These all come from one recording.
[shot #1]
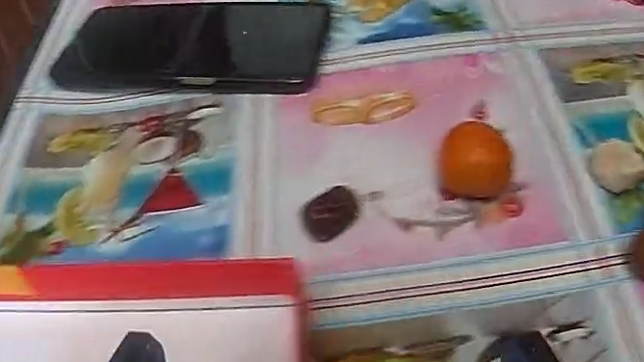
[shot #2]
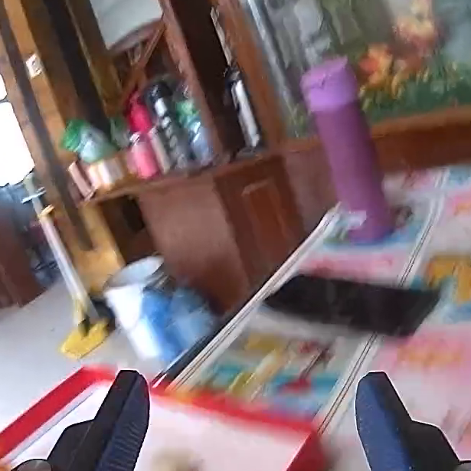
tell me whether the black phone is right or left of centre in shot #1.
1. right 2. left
2

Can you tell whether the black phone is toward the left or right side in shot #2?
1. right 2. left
1

